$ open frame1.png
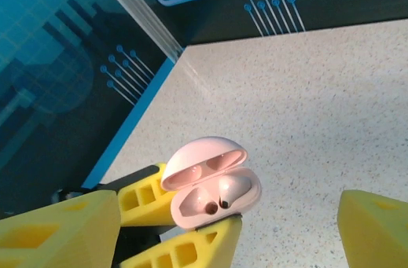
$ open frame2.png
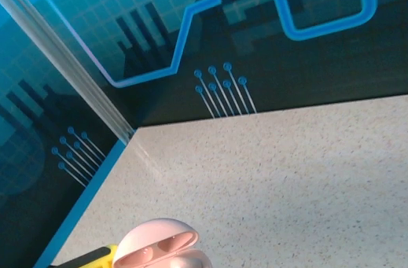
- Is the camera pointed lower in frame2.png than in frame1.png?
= no
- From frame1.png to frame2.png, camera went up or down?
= up
